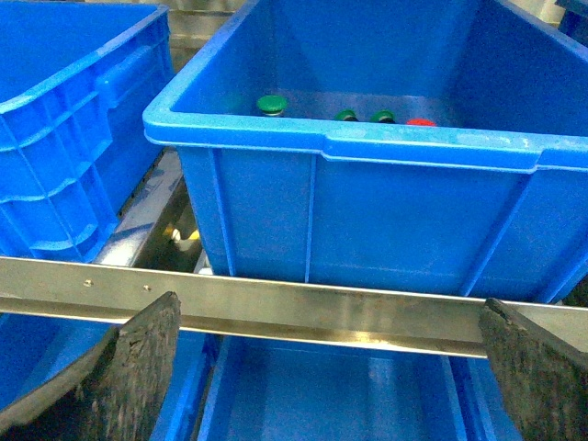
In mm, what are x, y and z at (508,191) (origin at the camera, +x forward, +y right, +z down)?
(231, 136, -21)

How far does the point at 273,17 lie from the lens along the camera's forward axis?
0.566 m

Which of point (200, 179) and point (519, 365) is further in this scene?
point (200, 179)

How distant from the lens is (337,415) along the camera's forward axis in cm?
74.4

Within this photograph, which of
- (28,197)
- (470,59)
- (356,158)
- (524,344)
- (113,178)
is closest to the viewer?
(524,344)

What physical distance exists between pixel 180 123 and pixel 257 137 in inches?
1.88

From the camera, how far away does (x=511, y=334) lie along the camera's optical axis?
0.088m

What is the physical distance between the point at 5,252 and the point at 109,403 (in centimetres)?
32.9

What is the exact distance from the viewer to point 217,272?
1.078 ft

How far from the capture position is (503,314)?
0.092 m

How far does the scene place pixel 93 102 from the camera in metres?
0.329

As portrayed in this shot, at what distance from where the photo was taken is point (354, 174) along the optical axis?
235 millimetres

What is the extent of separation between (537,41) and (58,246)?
0.528 meters

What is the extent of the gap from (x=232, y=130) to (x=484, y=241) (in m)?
0.194

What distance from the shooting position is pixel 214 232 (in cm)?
29.3

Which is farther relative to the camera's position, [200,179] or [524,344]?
[200,179]

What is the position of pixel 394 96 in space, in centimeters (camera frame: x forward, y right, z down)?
(64.0, 17.6, -22.6)

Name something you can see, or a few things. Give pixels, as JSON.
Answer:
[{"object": "steel rail", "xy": [231, 298]}]
